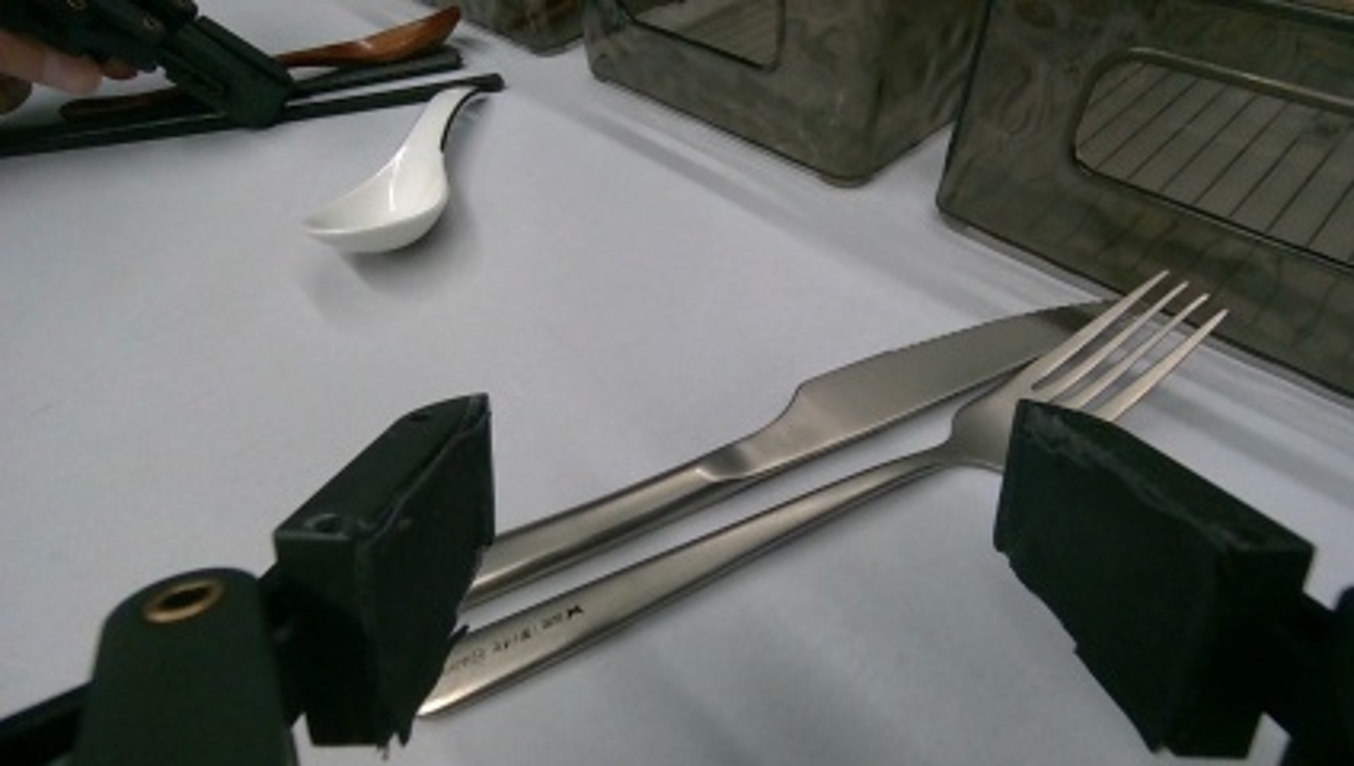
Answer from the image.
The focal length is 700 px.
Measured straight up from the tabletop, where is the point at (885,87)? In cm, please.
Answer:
3.2 centimeters
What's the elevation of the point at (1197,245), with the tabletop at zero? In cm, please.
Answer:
2.2 centimeters
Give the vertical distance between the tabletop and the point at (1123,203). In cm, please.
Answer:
2.6 centimeters
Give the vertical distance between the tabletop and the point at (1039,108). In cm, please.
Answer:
4.3 centimeters
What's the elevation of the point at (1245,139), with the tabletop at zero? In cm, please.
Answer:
1.7 centimeters
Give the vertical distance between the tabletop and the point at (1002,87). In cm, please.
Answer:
4.5 centimeters
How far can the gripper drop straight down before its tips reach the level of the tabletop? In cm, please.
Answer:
4.8 centimeters
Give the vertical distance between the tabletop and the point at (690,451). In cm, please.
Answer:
0.0 centimeters
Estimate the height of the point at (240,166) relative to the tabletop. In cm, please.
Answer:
0.0 centimeters
